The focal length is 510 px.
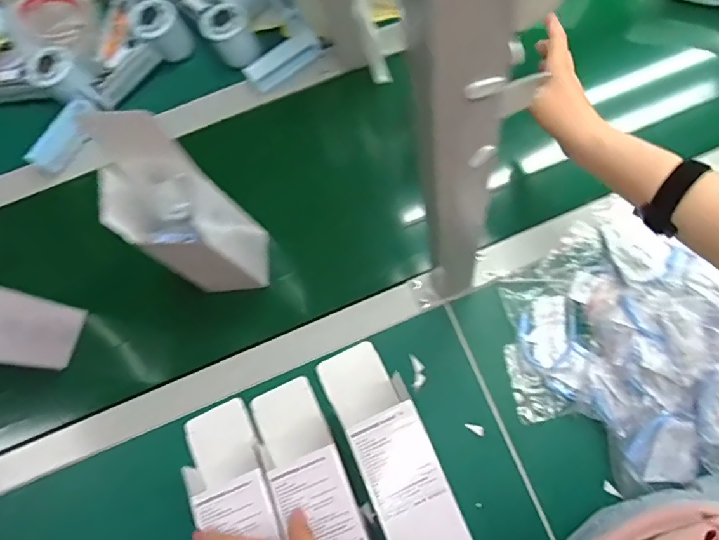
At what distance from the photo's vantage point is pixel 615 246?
554 mm

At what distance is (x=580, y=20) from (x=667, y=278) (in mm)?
487

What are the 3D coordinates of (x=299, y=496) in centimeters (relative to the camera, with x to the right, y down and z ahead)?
(-5.2, 21.5, 48.6)

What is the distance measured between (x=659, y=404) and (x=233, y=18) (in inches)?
26.19

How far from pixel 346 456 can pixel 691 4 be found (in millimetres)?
728

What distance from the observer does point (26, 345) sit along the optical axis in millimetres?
577

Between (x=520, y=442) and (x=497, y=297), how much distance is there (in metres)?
0.161

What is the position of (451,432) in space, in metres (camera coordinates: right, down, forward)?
(0.104, 0.179, 0.543)

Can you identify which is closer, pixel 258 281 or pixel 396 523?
pixel 396 523

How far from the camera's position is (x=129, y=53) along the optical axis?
70.4 cm

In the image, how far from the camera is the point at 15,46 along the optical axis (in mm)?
755

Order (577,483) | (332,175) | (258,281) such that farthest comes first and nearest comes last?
(332,175), (258,281), (577,483)

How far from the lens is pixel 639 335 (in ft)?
1.606

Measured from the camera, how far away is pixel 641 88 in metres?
0.811

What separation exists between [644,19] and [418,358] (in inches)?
23.78

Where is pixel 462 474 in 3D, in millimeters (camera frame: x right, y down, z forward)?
(113, 219, 529)

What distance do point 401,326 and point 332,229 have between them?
0.367 m

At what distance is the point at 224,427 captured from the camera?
592 mm

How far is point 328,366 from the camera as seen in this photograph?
0.576 m

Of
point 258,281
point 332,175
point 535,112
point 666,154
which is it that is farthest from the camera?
point 332,175

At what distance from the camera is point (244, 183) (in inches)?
33.35

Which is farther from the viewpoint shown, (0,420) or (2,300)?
(0,420)

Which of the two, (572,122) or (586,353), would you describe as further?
(586,353)
